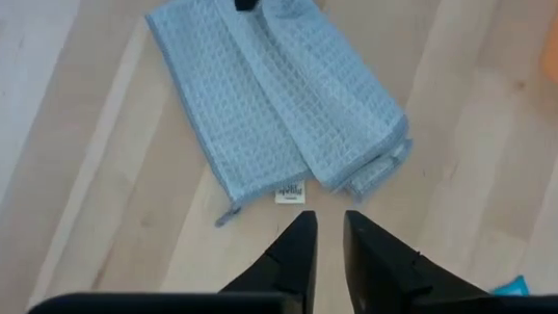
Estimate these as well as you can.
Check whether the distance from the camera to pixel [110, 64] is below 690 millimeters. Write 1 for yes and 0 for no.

1

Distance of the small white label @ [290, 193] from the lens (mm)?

~277 millimeters

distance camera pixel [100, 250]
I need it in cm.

~27.4 centimeters

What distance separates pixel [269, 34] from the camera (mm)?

~280 millimeters

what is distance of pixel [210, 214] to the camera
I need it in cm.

~27.6 centimeters

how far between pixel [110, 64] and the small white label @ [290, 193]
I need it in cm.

~18.1 centimeters

